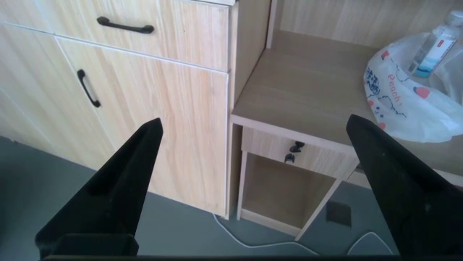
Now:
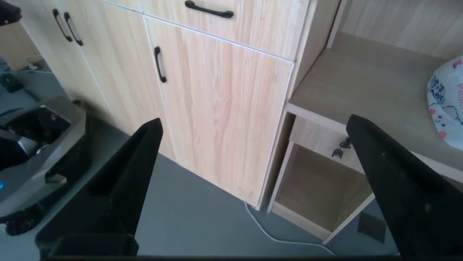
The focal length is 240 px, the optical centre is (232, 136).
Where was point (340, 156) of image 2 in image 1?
[292, 161]
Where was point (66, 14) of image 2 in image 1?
out of view
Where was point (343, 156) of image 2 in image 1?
[295, 160]
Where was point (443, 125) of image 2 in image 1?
[382, 115]
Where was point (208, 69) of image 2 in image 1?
[142, 88]
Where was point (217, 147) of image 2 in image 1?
[171, 165]
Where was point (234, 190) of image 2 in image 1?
[198, 204]
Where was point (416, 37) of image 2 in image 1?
[348, 29]
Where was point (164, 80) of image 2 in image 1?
[98, 105]
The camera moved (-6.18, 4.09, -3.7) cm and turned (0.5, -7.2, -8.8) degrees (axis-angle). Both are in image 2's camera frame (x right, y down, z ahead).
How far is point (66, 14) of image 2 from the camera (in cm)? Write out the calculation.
Same point in image 1: out of view, so can't triangulate
Estimated depth ≈ 79.6 cm
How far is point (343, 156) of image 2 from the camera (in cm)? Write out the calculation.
Same point in image 1: (295, 160)
Lens distortion: small
Corrected for the turn = (295, 160) rotated by (-0.5, 7.2, 8.8) degrees = (324, 175)
Parallax in x = 324 − 343 = -19 px
Pixels from centre = 324 − 232 = 92 px
Depth = (focal length × move right − pixels from centre × move ahead) ÷ parallax = (240 × (-6.18) − 92 × (-3.7)) ÷ (-19) = (-1483.2 − (-340.4)) ÷ (-19) = -1142.8 ÷ (-19) = 60.1 cm
